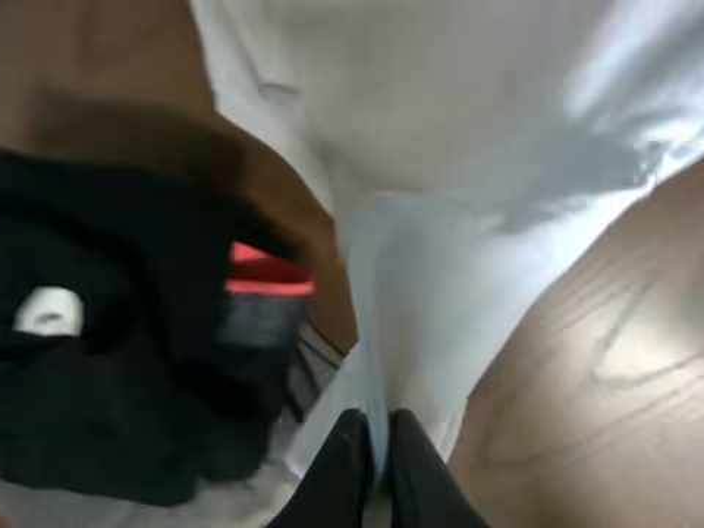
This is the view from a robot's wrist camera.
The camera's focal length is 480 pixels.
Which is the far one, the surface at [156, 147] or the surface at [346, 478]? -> The surface at [156, 147]
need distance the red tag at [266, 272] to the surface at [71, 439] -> 160 mm
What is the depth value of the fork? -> I'd need a view that shows the fork, and this one doesn't.
